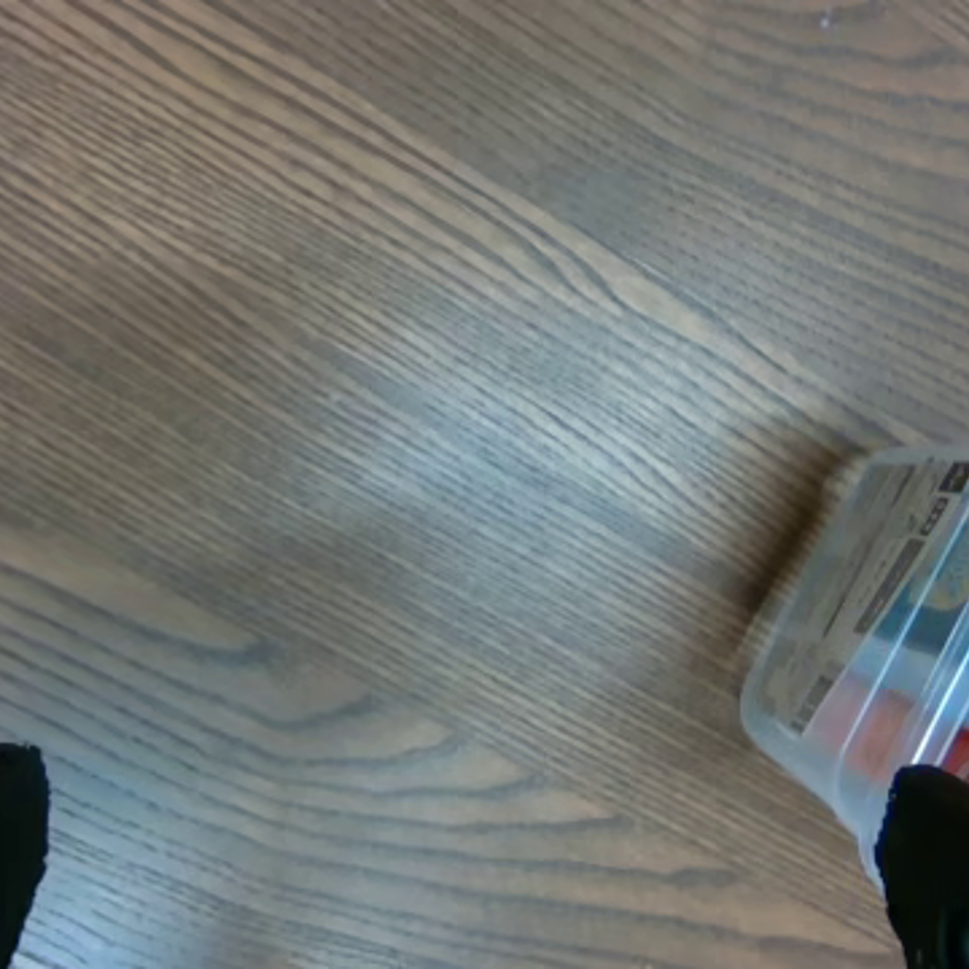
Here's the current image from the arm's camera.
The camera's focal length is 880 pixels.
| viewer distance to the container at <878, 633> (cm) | 23.0 |
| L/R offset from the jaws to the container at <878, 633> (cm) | 11.1 right |
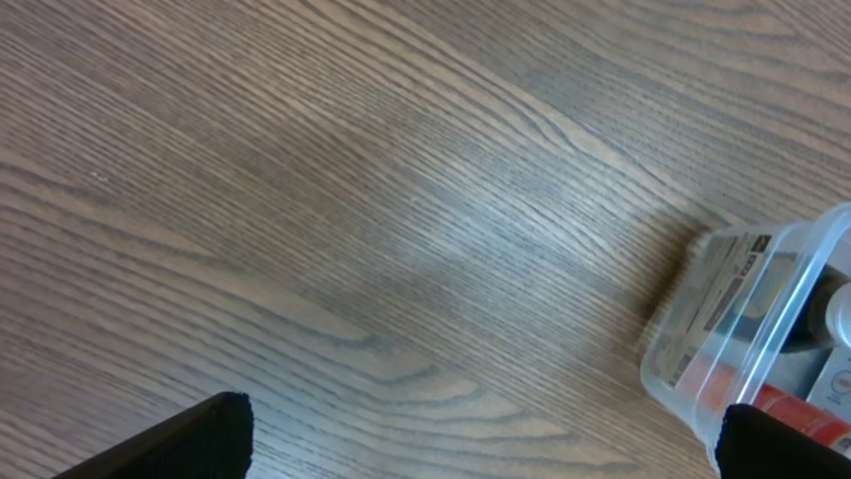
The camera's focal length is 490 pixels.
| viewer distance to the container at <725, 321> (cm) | 23.0 |
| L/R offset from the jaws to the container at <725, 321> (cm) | 11.5 right |
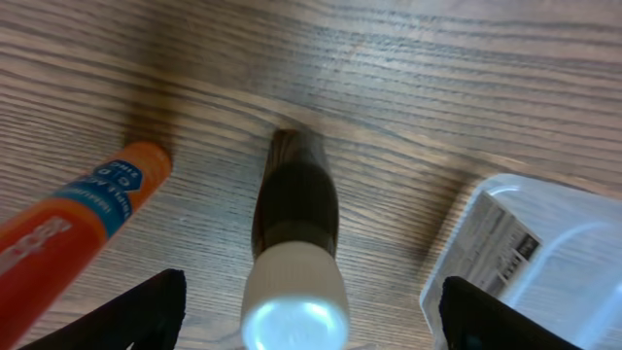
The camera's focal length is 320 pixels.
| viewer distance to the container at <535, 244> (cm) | 13.2 |
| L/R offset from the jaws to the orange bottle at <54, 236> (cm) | 8.1 left |
